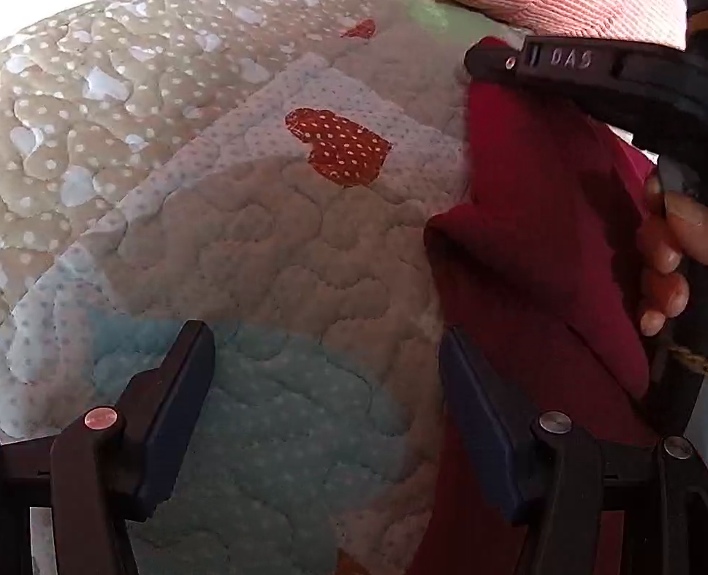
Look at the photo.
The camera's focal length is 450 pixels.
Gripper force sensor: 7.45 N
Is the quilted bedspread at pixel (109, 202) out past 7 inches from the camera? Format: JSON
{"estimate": false}

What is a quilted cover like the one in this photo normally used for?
Covering a bed

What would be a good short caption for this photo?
A gripper reaches toward a dark red cloth on a quilted bedspread while a hand holds another black gripper nearby.

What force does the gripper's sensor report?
7.45 N

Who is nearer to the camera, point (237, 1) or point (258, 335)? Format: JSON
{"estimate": "point (258, 335)"}

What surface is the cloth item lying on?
It is lying on a patterned, quilted bedspread.

